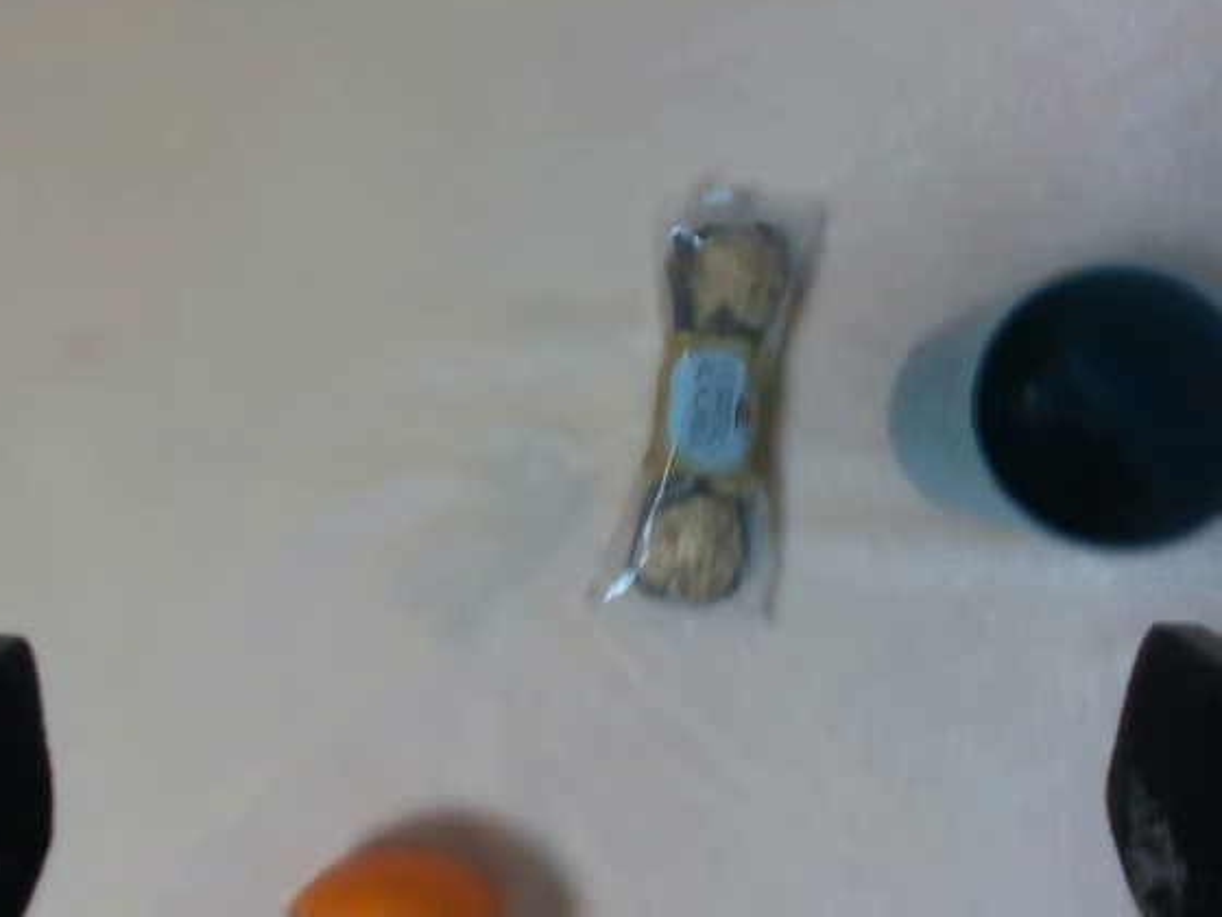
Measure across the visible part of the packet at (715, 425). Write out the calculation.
Real span ≈ 13.1 cm
Endpoints: (678, 601), (763, 200)
Span in pixels = √((763 − 678)² + (601 − 200)²) = 410 px
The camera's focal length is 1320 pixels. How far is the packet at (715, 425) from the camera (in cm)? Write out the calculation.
Depth = focal length × real span / span in pixels = 1320 × 13.1 / 410 = 42.2 cm
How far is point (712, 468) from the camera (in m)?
0.404
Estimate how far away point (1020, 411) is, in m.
0.420
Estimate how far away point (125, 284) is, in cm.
43.2
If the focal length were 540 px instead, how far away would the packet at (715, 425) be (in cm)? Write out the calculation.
Depth = focal length × real span / span in pixels = 540 × 13.1 / 410 = 17.3 cm
